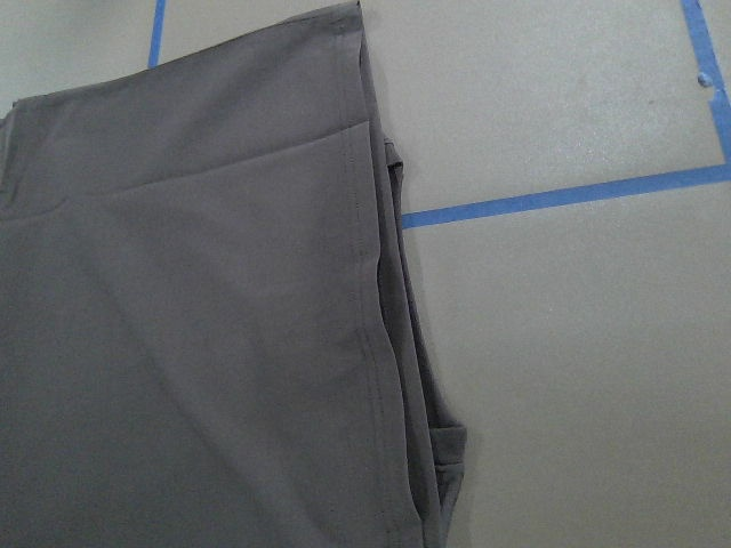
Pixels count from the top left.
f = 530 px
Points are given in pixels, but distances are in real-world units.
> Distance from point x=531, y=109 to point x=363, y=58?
The real-world distance between point x=363, y=58 and point x=531, y=109 is approximately 13.0 centimetres.
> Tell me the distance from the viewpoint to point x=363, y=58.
Measured from the camera, point x=363, y=58 is 38.4 centimetres away.
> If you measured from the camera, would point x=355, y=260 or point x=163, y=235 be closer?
Checking point x=355, y=260 against point x=163, y=235, the one with less depth is point x=355, y=260.
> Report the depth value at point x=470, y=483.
Measured from the camera, point x=470, y=483 is 27.2 centimetres away.
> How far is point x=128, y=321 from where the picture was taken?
Relative to the camera, point x=128, y=321 sits at a depth of 36.7 centimetres.
